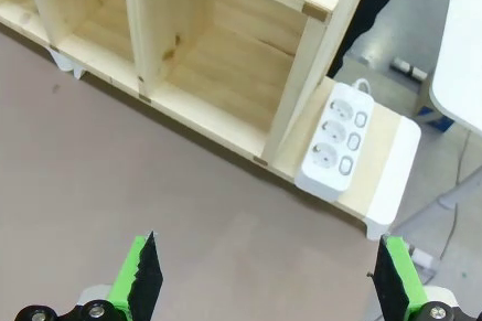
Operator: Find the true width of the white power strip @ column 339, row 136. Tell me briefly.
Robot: 6.8 centimetres, roughly.
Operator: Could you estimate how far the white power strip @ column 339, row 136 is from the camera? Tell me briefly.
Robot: About 54.7 centimetres.
